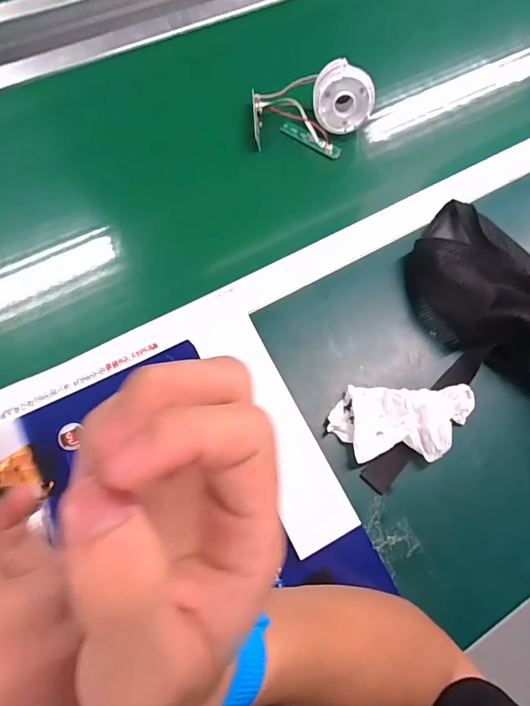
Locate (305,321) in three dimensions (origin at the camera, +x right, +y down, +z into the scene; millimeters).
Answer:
(42, -34, 428)

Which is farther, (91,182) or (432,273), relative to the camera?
(91,182)

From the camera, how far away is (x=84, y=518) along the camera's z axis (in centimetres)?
9.4

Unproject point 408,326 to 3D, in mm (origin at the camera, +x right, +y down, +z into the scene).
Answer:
(153, -28, 430)

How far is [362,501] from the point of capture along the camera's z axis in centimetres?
36.4

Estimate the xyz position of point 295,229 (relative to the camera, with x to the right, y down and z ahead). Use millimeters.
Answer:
(82, -334, 1093)

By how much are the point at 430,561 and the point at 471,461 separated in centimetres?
10.0

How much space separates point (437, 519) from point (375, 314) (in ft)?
0.68

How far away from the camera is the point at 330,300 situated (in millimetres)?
435

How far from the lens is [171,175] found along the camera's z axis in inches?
34.68

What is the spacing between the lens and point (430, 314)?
42.7cm

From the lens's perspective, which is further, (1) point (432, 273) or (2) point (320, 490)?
(1) point (432, 273)

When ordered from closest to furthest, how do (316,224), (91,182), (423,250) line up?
(423,250) < (91,182) < (316,224)

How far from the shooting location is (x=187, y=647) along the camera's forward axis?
3.93 inches

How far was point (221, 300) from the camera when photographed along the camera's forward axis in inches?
15.97

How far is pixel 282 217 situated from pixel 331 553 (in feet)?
2.92

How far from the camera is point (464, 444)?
38.9cm

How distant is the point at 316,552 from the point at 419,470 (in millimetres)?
120

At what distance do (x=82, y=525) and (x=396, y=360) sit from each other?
14.56 inches

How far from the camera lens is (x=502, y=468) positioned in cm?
38.9

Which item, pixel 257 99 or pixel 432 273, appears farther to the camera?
pixel 257 99

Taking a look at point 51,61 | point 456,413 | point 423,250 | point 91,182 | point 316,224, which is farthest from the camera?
point 316,224

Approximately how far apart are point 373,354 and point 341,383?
0.05m
